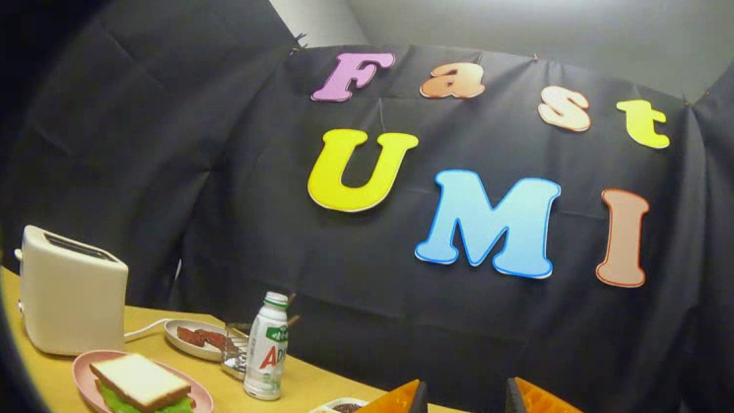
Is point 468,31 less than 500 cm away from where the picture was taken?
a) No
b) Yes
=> b
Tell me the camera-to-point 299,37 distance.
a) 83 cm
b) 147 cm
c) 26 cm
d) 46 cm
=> b
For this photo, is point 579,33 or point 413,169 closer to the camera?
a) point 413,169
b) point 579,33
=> a
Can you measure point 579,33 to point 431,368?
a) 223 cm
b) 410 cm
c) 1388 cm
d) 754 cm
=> a
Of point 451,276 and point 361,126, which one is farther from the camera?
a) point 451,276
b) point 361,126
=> b
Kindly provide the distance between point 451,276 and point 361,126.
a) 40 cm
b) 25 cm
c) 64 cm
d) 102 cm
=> c
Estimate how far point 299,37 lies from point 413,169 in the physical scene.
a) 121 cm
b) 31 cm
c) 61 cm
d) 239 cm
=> a
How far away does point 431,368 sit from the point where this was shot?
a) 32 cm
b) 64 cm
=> b
